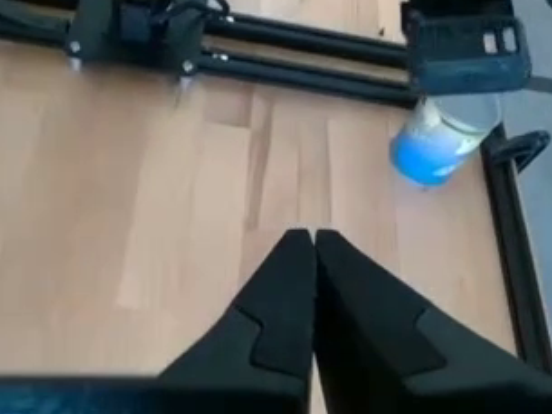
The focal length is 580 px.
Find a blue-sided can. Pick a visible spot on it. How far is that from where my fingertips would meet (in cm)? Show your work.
Where the fingertips would meet: pixel (307, 267), depth ~ 10.9 cm
Blue-sided can: pixel (453, 123), depth ~ 49.2 cm
Forward = object depth - fingertip depth = 49.2 - 10.9 = 38.3 cm
Right of the fingertips ~ 16.1 cm
Down from the fingertips ~ -5.6 cm
Total distance = sqrt(forward**2 + right**2 + down**2) = sqrt(38.3**2 + 16.1**2 + (-5.6)**2) = 41.9 cm
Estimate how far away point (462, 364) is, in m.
0.060
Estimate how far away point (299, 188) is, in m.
0.536
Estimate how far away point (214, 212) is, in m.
0.508
